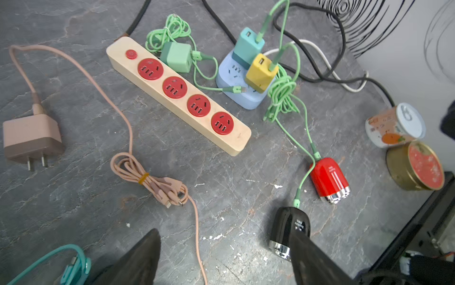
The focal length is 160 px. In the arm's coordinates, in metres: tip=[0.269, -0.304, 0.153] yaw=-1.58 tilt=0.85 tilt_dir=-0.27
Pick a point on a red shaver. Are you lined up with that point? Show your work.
Red shaver: pixel (327, 177)
Going straight down, the gripper lands at: (198, 218)
Gap right in the picture ≈ 0.215 m
Gap up in the picture ≈ 0.055 m
Picture right, in the arm's axes = (cos(yaw), sin(yaw)) = (cos(-1.58), sin(-1.58)) = (-0.009, -1.000)
Picture up, in the arm's axes = (-sin(yaw), cos(yaw)) = (1.000, -0.009)
Move = gap right × picture right + gap up × picture up = 0.215 × (-0.009, -1.000) + 0.055 × (1.000, -0.009) = (0.053, -0.215) m
Target = tip + move = (0.269, -0.304) + (0.053, -0.215) = (0.322, -0.519) m
Distance to move = √(0.053² + (-0.215)²) = 0.221 m
Lined up (within 0.02 m)? 0.221 ≥ 0.02, so no
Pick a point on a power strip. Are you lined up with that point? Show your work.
Power strip: pixel (133, 61)
Going straight down, the gripper lands at: (198, 218)
Gap right in the picture ≈ -0.111 m
Gap up in the picture ≈ 0.208 m
Picture right, in the arm's axes = (cos(yaw), sin(yaw)) = (cos(-1.58), sin(-1.58)) = (-0.009, -1.000)
Picture up, in the arm's axes = (-sin(yaw), cos(yaw)) = (1.000, -0.009)
Move = gap right × picture right + gap up × picture up = -0.111 × (-0.009, -1.000) + 0.208 × (1.000, -0.009) = (0.209, 0.109) m
Target = tip + move = (0.269, -0.304) + (0.209, 0.109) = (0.478, -0.195) m
Distance to move = √(0.209² + 0.109²) = 0.236 m
Lined up (within 0.02 m)? 0.236 ≥ 0.02, so no
